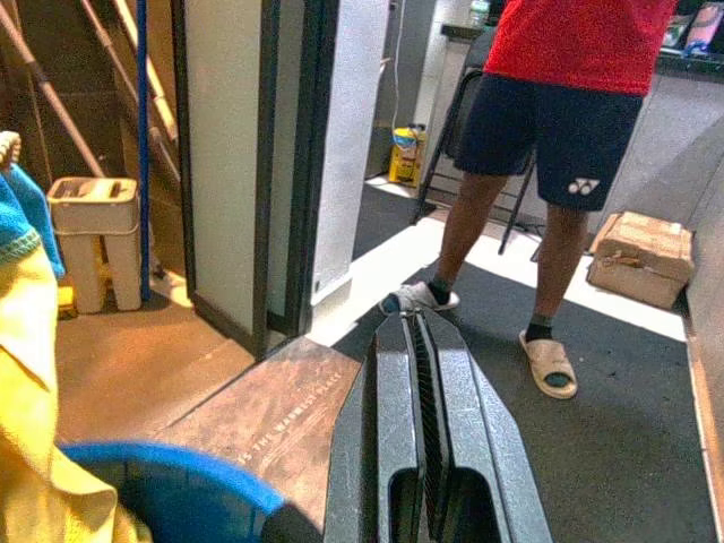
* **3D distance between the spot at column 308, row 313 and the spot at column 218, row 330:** 24.3 centimetres
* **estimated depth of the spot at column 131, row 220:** 115.5 centimetres
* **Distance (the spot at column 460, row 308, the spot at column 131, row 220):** 98.0 centimetres
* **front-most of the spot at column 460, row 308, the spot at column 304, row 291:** the spot at column 304, row 291
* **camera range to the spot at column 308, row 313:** 122.9 centimetres
